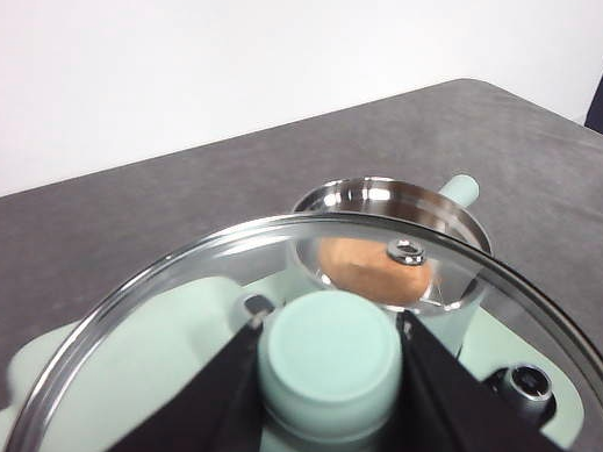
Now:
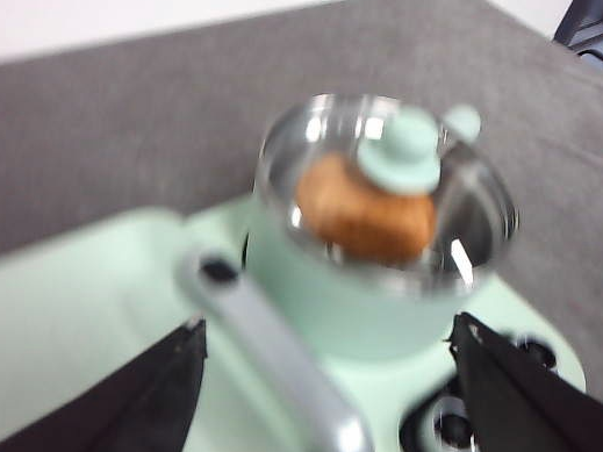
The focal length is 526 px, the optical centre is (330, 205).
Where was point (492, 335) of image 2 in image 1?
on the gripper
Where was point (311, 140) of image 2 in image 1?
[334, 209]
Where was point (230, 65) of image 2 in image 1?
[277, 163]
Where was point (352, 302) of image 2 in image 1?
hidden
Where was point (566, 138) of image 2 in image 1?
[582, 202]
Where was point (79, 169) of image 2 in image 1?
[159, 250]
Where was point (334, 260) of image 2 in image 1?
hidden
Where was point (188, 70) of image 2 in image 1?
[244, 169]
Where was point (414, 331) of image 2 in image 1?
hidden
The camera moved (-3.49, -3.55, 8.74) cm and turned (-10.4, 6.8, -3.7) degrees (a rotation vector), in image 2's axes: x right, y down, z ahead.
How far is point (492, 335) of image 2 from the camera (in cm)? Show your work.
In image 1: it moves with the camera, so can't triangulate
Depth by eye ≈ 10.7 cm
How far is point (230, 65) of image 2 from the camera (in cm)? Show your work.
In image 1: (277, 163)
Lens distortion: small
Without the rotation = (277, 163) rotated by (10.4, -6.8, 3.7) degrees = (216, 57)
Disparity in x = 216 − 230 = -14 px
Pixels from centre = 216 − 330 = -114 px
Depth = (focal length × move right − pixels from centre × move ahead) / disparity = (526 × (-3.49) − (-114) × 8.74) / (-14) = (-1835.74 − (-996.36)) / (-14) = -839.38 / (-14) = 60.0 cm
